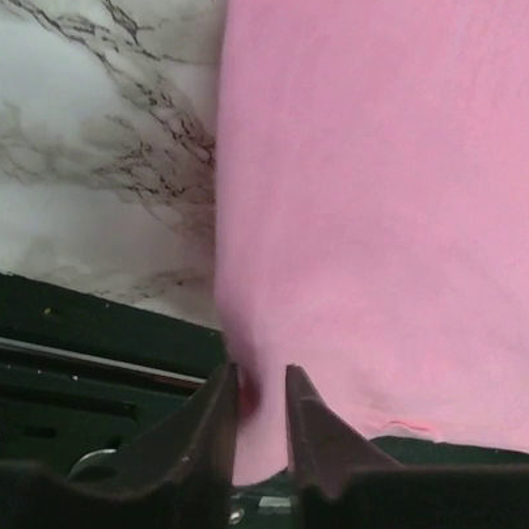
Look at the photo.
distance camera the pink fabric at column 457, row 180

10.0 inches

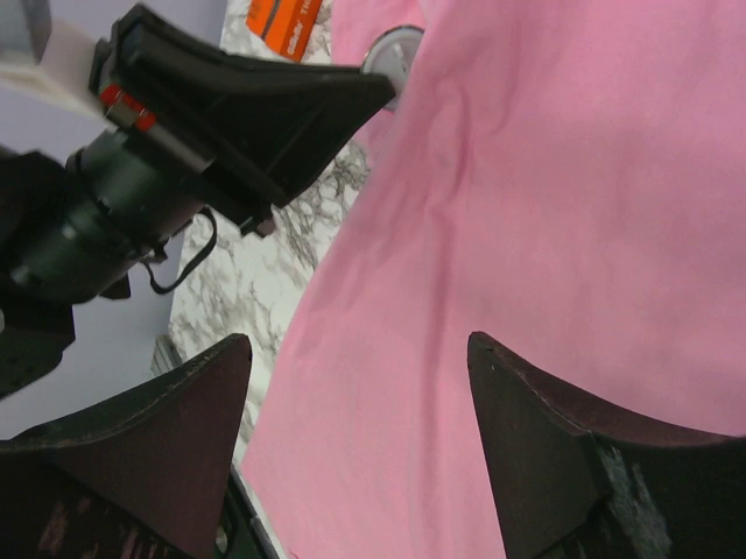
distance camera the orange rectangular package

16.9 inches

